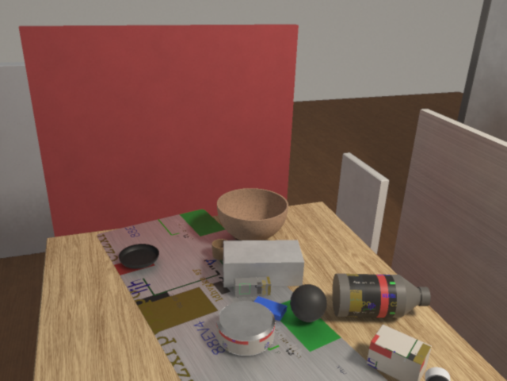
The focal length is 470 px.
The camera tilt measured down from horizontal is 25 deg.
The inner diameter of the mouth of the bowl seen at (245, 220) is 13.5cm.
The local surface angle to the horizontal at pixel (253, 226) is 84 deg.
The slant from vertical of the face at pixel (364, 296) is 34 deg.
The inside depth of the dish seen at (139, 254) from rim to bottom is 0.9cm.
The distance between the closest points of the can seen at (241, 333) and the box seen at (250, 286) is 5.0cm.
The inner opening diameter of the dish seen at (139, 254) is 7.0cm.
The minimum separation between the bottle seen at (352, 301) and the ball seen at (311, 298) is 1.7cm.
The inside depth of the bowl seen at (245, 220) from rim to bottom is 6.9cm.
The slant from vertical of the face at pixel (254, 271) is 0 deg.
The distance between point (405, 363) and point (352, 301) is 12.2cm.
